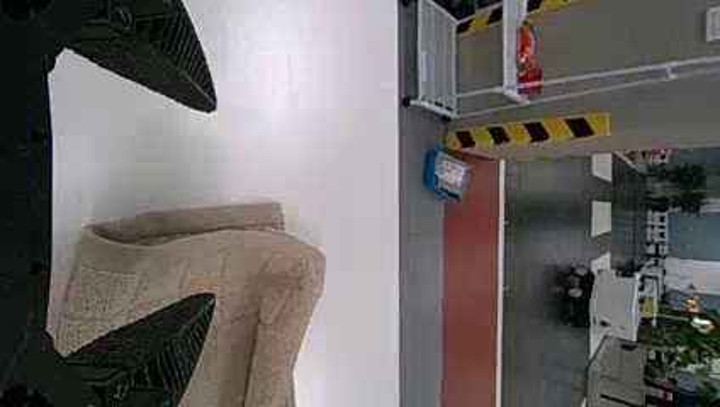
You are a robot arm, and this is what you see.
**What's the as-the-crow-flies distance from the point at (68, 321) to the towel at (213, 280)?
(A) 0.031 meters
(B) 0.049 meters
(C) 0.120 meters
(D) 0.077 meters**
(D)

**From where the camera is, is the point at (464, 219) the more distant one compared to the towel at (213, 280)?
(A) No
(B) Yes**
(B)

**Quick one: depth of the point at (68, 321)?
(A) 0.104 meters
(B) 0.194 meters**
(B)

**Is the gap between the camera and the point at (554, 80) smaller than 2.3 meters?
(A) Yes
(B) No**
(A)

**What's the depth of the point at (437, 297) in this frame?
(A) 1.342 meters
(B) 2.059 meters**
(B)

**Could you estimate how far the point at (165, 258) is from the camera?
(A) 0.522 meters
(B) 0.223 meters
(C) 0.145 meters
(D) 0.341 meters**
(B)

